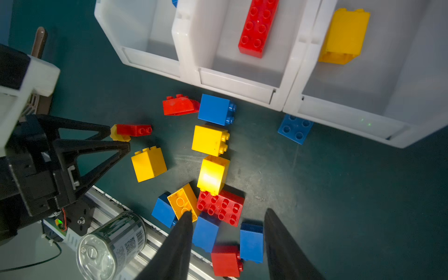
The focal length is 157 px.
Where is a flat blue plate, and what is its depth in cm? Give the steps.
Position in the image: (294, 128)
Opposite edges: (282, 120), (307, 133)
Apparent size = sqrt((307 - 282)**2 + (133 - 120)**2) = 28 px
Physical size ~ 3.3 cm
Depth = focal length * physical size / apparent size = 157 * 3.3 / 28 = 18.5 cm
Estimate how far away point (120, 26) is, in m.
0.21
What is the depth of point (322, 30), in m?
0.13
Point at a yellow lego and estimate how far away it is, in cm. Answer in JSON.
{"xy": [344, 36], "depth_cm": 16.4}
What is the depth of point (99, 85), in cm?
28.8
